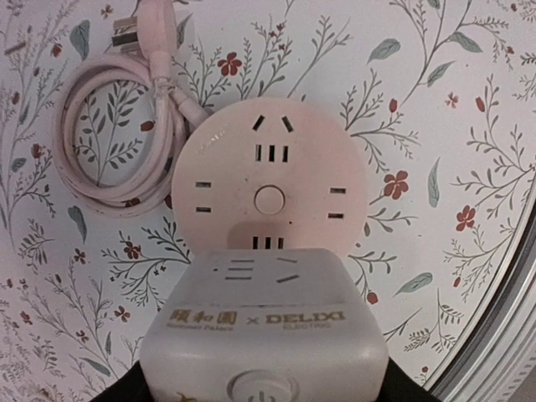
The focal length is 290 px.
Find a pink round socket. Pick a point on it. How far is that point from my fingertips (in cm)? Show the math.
Where the fingertips would meet: pixel (266, 344), depth ~ 9.3 cm
Pink round socket: pixel (269, 176), depth ~ 13.6 cm
Ahead = object depth - fingertip depth = 13.6 - 9.3 = 4.3 cm
Right of the fingertips ~ 0.1 cm
Down from the fingertips ~ -6.2 cm
Total distance = sqrt(ahead**2 + right**2 + down**2) = sqrt(4.3**2 + 0.1**2 + (-6.2)**2) = 7.5 cm
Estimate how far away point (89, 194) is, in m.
0.16
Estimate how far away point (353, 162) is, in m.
0.13
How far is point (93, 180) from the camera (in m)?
0.17
